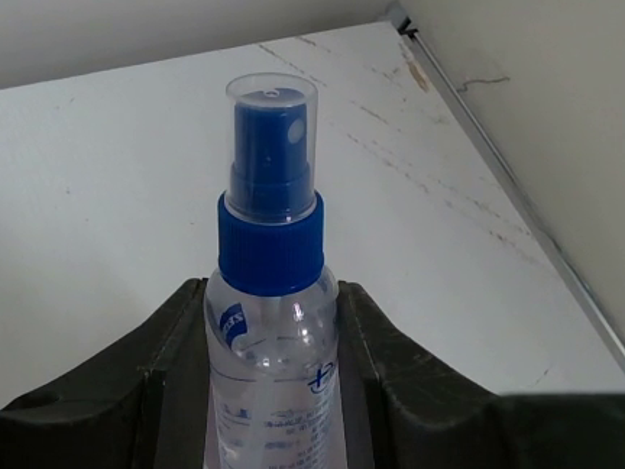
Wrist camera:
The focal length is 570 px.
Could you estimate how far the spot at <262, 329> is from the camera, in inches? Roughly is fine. Around 5 inches.
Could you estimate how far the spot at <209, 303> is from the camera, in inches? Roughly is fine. Around 5 inches.
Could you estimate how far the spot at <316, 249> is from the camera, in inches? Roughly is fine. Around 5 inches.
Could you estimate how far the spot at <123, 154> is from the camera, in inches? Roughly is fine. Around 13 inches.
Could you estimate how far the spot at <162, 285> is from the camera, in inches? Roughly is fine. Around 12 inches.
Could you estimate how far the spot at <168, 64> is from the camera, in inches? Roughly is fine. Around 15 inches.
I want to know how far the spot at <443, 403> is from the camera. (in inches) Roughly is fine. Around 3 inches.
